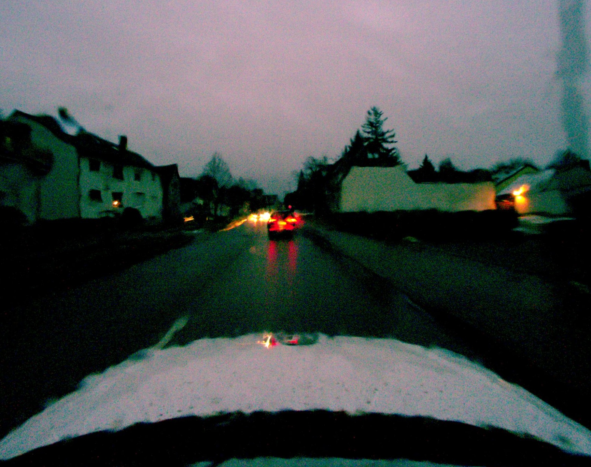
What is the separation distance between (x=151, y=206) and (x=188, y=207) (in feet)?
74.2

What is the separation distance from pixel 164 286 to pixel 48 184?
28.0 meters

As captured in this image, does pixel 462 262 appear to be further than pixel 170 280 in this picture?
Yes

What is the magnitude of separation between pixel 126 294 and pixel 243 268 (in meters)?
3.19

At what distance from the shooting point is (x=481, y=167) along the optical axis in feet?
140

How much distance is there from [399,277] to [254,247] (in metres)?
7.97

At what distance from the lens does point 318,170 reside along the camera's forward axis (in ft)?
174

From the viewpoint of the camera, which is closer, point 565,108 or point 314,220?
point 565,108

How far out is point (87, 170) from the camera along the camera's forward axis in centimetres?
2880

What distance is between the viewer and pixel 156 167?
1626 inches

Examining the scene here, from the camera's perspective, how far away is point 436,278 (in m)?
7.13

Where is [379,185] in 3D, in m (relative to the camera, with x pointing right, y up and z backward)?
(10.57, 6.07, -42.00)

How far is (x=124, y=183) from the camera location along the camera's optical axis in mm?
34762

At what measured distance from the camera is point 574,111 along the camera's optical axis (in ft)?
17.7

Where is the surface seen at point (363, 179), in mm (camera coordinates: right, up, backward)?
(8538, 6842, -41998)

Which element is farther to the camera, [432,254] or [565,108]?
[432,254]

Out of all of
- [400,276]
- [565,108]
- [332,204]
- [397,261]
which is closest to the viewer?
[565,108]

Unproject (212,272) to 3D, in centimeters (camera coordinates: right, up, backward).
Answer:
(-210, -97, -841)

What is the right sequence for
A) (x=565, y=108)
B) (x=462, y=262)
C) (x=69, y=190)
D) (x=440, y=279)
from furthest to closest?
(x=69, y=190) > (x=462, y=262) > (x=440, y=279) > (x=565, y=108)

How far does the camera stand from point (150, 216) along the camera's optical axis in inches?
1596

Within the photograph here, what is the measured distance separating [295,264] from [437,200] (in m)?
37.0

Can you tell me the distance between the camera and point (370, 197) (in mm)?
42124

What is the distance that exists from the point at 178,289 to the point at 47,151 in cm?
2901
